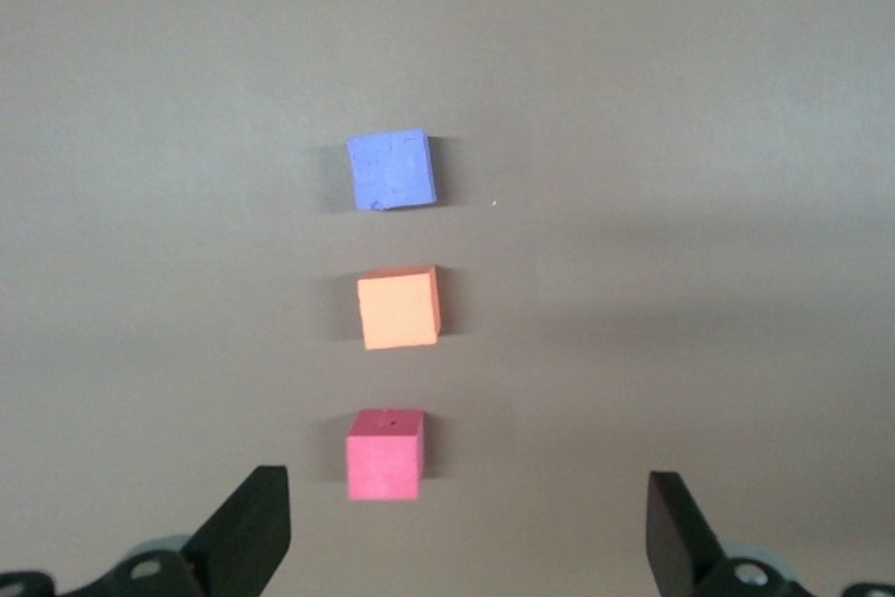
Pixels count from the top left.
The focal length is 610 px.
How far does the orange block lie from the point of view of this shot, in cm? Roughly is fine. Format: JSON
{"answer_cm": 50}
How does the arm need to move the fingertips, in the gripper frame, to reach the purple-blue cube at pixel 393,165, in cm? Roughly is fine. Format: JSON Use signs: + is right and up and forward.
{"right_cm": -8, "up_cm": 12, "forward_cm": 33}
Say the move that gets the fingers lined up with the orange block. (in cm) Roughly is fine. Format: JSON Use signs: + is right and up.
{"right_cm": -8, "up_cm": 1}
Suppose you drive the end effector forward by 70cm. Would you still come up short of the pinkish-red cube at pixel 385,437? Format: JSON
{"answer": false}
